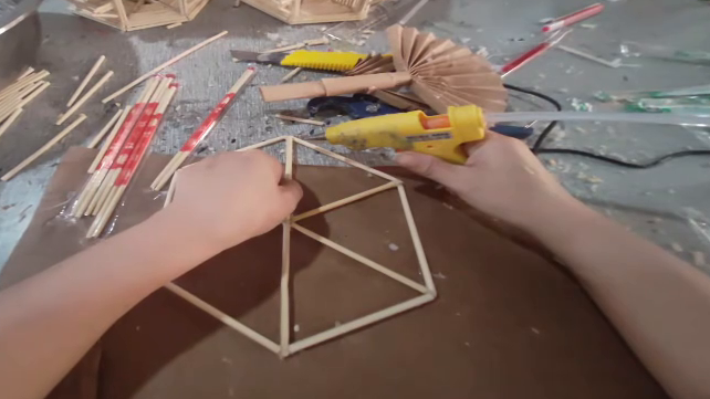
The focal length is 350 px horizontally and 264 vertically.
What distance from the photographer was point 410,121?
24.4cm

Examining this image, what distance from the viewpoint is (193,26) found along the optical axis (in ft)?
1.151

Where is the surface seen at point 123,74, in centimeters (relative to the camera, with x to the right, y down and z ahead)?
(-23.4, -16.4, 29.3)

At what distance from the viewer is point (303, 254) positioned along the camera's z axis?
0.268 m

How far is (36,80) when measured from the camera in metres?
0.262

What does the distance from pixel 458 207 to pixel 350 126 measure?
0.120 meters

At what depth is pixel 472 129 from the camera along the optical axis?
0.237 m

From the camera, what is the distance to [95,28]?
0.312 metres

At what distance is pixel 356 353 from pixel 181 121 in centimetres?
25.7

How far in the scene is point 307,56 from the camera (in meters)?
0.348

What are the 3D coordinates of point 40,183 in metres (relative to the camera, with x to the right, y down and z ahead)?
(-0.247, -0.008, 0.235)

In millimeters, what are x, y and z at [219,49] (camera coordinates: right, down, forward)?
(-147, -222, 341)

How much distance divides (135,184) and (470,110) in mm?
247

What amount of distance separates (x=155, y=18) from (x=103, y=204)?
0.316m

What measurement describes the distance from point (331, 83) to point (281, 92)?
4.7 centimetres

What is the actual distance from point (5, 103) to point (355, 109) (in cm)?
33.6

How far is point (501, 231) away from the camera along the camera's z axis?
31.2cm

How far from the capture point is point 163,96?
0.291m
